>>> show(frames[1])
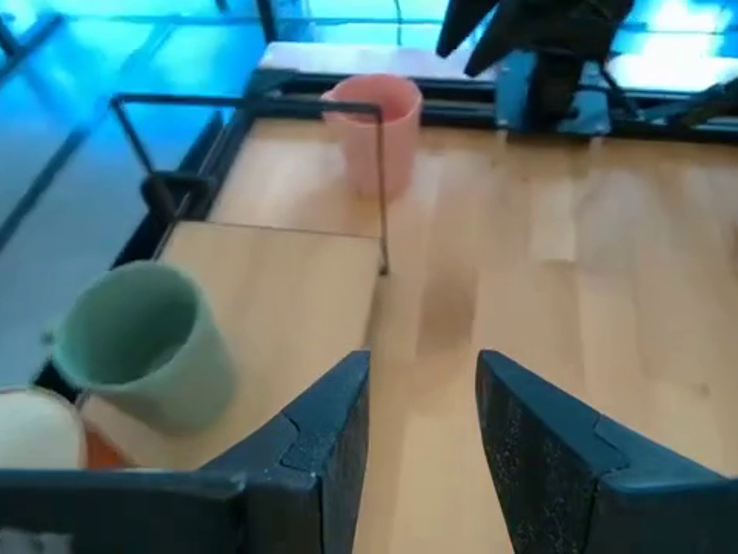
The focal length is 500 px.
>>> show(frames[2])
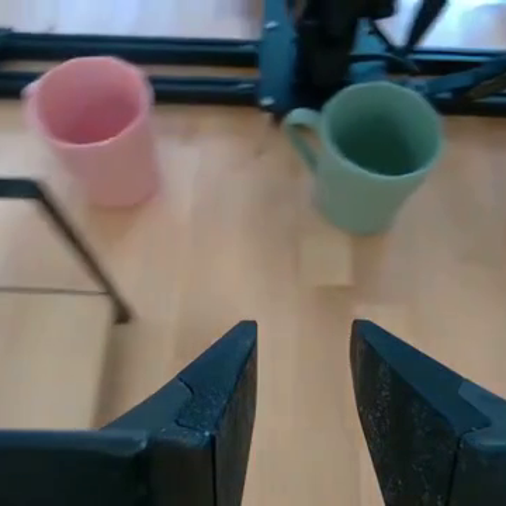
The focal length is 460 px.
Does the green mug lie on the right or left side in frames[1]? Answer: left
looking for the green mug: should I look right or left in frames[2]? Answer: right
